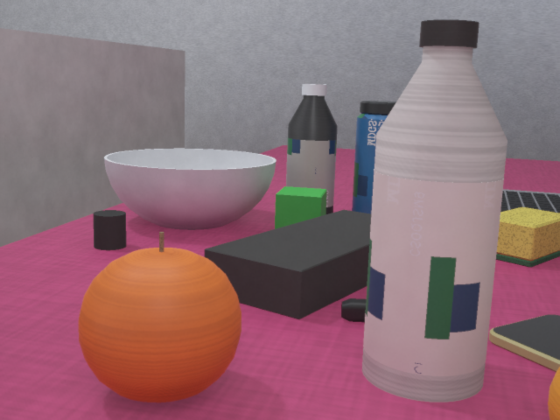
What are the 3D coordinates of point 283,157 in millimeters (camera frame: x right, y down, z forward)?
(9, -115, 1436)

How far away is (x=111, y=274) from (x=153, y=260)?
2.1 centimetres

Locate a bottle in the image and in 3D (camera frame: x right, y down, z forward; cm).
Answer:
(312, 144), at (3.9, -7.7, 78.5)

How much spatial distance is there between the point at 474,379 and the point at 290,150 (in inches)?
18.90

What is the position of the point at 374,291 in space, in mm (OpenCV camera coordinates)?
(52, 45, 368)

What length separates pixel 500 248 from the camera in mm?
645

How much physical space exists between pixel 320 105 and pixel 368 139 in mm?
70

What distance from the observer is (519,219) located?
646mm

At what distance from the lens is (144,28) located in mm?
4186

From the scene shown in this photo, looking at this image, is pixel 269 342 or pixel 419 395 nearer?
pixel 419 395

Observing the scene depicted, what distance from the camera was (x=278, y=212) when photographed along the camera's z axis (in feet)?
2.298

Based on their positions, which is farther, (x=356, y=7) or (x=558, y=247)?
(x=356, y=7)

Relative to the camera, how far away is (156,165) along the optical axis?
0.832 metres

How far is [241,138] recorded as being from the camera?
3.881 meters

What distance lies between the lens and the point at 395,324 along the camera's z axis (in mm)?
356

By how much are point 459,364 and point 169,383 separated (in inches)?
6.04

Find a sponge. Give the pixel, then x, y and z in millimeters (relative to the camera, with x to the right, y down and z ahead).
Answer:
(528, 236), at (234, 25, 623)

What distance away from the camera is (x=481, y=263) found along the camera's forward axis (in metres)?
0.347
